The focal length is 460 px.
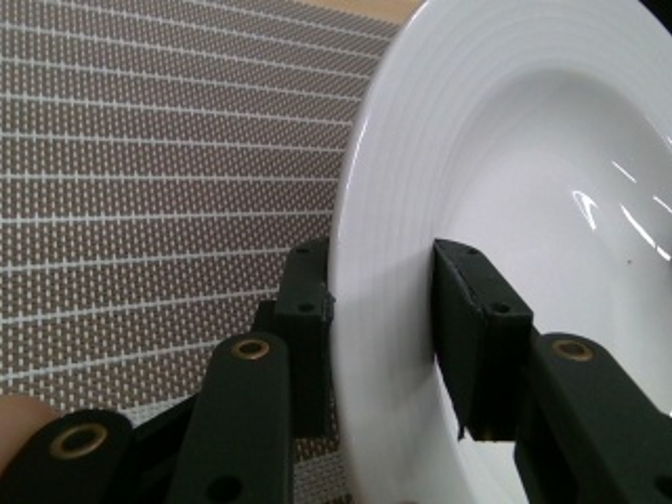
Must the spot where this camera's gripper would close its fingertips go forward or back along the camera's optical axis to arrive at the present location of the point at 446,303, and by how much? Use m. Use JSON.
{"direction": "back", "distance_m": 0.025}

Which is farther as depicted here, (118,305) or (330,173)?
(330,173)

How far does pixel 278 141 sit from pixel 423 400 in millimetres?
105

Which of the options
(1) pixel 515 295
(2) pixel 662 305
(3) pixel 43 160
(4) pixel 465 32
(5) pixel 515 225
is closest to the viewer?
(1) pixel 515 295

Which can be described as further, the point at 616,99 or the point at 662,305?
the point at 662,305

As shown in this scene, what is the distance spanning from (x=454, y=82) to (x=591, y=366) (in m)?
0.064

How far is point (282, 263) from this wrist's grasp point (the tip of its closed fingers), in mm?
40

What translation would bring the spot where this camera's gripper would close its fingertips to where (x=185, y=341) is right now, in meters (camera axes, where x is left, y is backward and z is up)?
(0.051, -0.007, -0.016)

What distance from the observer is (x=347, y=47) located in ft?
0.651

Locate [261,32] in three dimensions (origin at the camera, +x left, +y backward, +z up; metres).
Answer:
(0.029, -0.179, 0.086)

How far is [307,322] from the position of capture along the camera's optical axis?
0.076 metres

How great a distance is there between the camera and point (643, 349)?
0.182 m

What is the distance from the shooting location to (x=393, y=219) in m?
0.091

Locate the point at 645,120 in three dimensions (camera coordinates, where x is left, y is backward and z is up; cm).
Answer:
(-11.5, -16.6, 4.9)

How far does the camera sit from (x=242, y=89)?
0.536 feet

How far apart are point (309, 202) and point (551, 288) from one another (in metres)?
0.092

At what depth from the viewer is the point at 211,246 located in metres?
0.134

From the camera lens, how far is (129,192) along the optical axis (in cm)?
13.0

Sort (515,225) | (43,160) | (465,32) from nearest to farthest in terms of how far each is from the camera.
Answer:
(465,32), (43,160), (515,225)

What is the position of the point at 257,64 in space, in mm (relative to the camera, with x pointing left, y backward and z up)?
(30, -171, 71)

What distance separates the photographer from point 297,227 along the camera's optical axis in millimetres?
150

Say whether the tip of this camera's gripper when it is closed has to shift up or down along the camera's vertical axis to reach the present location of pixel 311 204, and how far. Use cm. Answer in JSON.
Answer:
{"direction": "up", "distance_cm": 2.4}

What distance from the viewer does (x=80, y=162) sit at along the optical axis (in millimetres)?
127

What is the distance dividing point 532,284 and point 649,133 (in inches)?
2.97

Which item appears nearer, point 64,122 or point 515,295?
point 515,295

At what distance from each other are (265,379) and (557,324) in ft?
0.436

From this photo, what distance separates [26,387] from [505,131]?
0.456 ft
